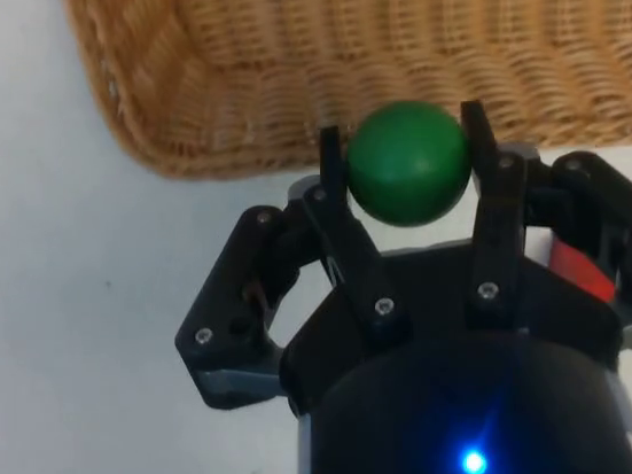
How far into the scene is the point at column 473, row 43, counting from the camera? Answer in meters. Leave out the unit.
0.336
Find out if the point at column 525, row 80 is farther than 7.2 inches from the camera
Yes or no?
yes
